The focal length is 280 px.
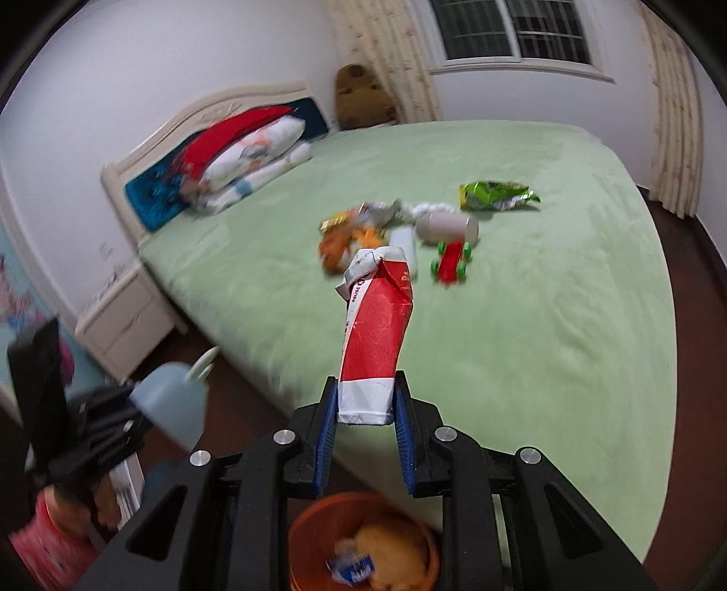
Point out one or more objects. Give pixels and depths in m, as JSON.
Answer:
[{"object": "green bed", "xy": [545, 364], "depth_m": 0.201}, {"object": "grey cup", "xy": [448, 227], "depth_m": 0.341}, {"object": "orange bin", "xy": [309, 537], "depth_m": 0.377}, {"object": "green snack bag", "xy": [498, 197], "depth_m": 0.395}, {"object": "crushed red-and-white carton", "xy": [377, 328], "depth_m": 0.124}]

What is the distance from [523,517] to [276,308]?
369 millimetres

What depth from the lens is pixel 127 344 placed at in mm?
1099

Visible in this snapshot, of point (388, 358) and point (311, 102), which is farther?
point (311, 102)

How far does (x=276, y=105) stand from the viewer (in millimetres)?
1621

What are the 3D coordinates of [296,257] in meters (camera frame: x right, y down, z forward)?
(-0.120, -0.101, 0.467)

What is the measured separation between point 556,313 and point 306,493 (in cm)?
27.1

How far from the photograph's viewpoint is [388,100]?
191.1 cm

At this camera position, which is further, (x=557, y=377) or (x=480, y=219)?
(x=480, y=219)

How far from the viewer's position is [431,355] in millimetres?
244

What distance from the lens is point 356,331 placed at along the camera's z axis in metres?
0.125

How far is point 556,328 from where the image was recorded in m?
0.221

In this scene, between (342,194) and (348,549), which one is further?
(342,194)

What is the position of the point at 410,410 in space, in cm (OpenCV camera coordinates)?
(1.5, 3.2, 8.9)

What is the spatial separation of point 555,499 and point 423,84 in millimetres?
2577

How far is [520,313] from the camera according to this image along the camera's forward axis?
245 mm

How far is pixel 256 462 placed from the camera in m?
0.062

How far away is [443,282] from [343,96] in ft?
8.201
